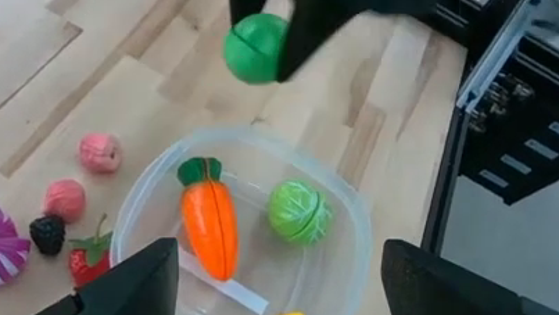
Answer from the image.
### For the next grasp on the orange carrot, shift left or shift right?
left

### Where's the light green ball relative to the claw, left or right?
right

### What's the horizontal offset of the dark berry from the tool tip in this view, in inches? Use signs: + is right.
-5.5

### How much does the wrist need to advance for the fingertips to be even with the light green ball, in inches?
8.2

